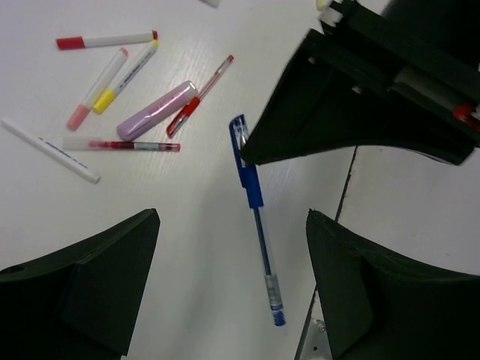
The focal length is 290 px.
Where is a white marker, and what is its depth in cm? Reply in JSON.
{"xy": [106, 78], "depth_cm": 37.0}
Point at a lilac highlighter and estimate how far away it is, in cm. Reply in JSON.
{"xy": [172, 101], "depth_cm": 38.9}
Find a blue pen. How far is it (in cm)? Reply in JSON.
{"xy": [238, 131], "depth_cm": 19.5}
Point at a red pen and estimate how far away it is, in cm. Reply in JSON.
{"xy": [182, 116], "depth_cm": 39.7}
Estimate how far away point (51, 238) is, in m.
0.349
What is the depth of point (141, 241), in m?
0.127
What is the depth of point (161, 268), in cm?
38.3
